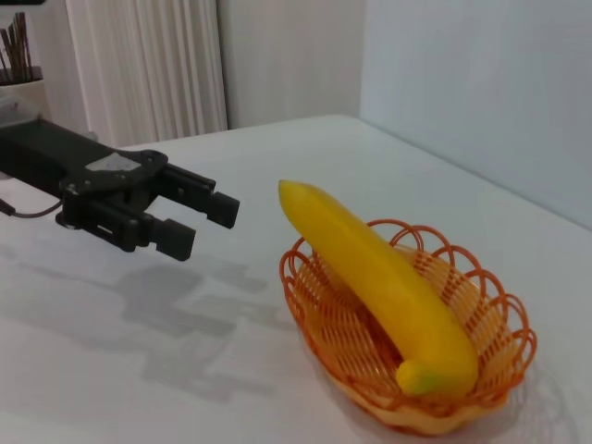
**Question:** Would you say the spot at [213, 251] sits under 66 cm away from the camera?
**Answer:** Yes

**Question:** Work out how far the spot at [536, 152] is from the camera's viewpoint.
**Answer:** 53.3 cm

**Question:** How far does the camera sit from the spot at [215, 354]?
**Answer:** 34.9 cm

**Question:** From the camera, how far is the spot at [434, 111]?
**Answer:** 65.1 cm

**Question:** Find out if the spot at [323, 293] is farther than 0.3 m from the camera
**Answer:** Yes

